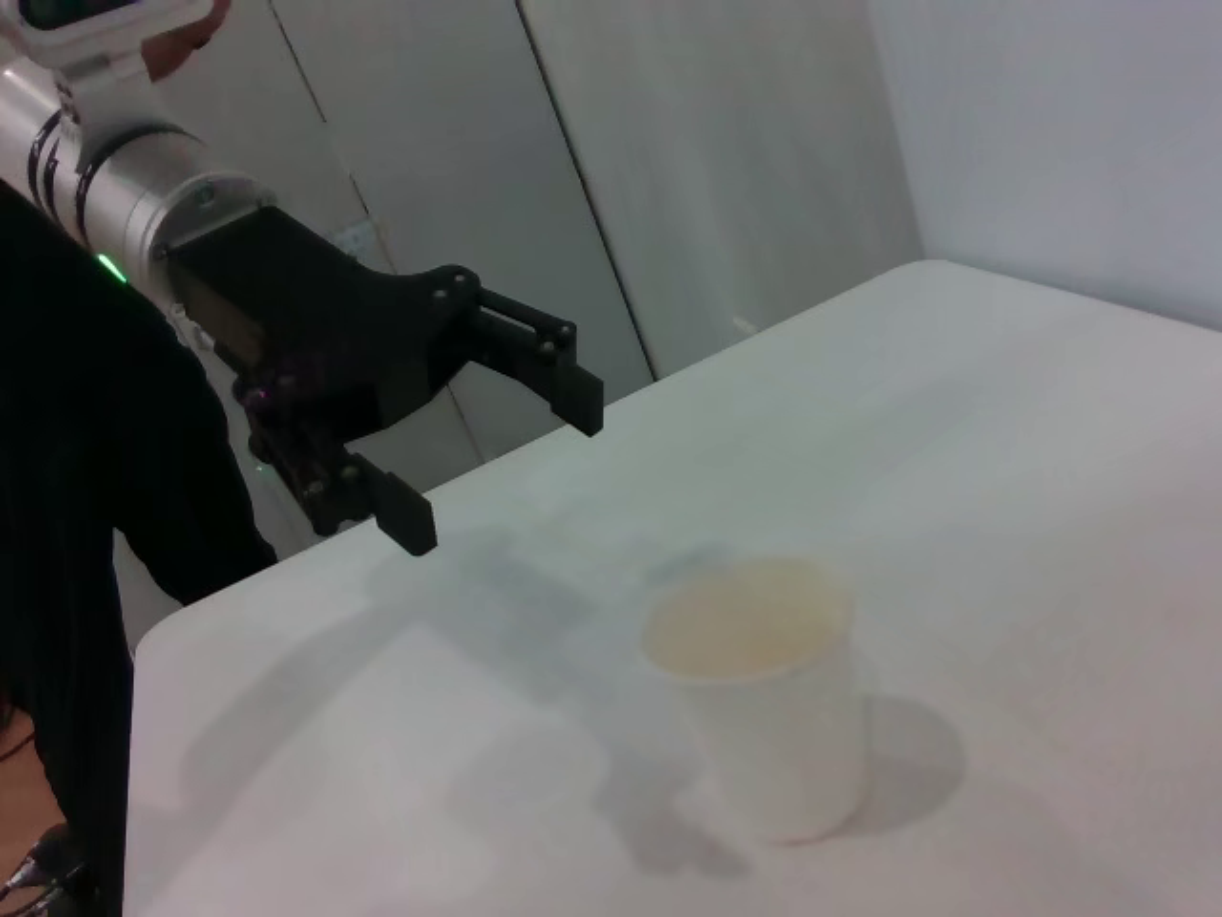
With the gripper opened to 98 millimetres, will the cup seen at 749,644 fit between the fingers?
yes

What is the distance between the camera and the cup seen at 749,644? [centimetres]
41 centimetres

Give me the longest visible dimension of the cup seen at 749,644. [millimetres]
97 millimetres

